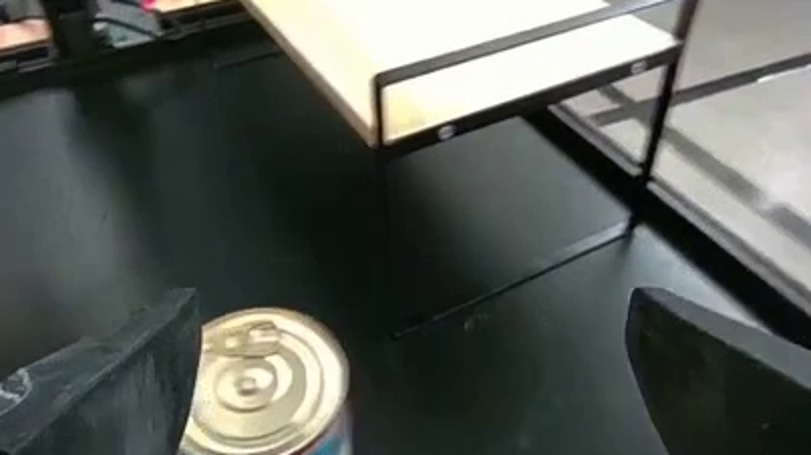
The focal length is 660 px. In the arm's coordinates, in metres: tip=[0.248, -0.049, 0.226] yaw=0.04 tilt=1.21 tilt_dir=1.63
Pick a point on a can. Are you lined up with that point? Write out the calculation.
Can: at (264, 439)
Going straight down, the gripper lands: below the picture
Gap right in the picture ~ -0.066 m
Gap up in the picture ~ 0.077 m
Picture right, in the arm's axes = (cos(yaw), sin(yaw)) = (cos(0.04), sin(0.04)) = (0.999, 0.040)
Picture up, in the arm's axes = (-sin(yaw), cos(yaw)) = (-0.040, 0.999)
Move = gap right * picture right + gap up * picture up = -0.066 * (0.999, 0.040) + 0.077 * (-0.040, 0.999) = (-0.069, 0.074) m
Target = tip + move = (0.248, -0.049) + (-0.069, 0.074) = (0.179, 0.025) m
Distance to move = sqrt((-0.069)**2 + 0.074**2) = 0.101 m
Lined up (within 0.02 m)? 0.101 >= 0.02, so no
